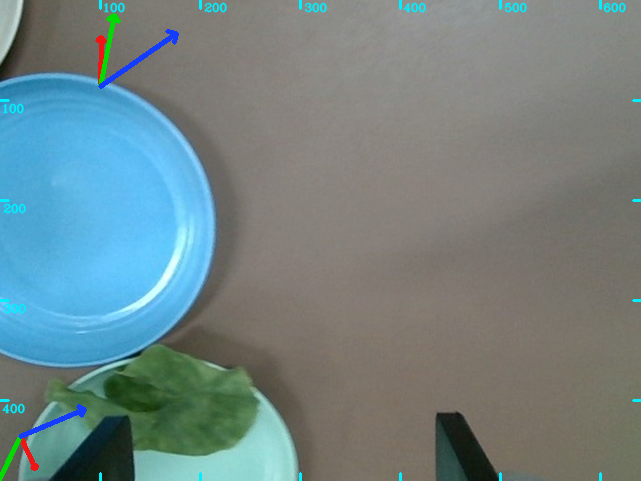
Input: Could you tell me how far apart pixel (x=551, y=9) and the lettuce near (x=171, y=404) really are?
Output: 40.4 cm.
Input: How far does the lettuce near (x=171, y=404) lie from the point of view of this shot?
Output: 37.4 cm.
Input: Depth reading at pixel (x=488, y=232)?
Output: 40.2 cm.
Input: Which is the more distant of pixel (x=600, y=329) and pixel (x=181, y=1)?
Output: Pixel (x=600, y=329).
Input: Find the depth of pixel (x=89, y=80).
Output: 32.7 cm.
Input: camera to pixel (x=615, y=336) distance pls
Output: 42.9 cm.
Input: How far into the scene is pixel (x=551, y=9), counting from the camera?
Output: 38.0 cm.
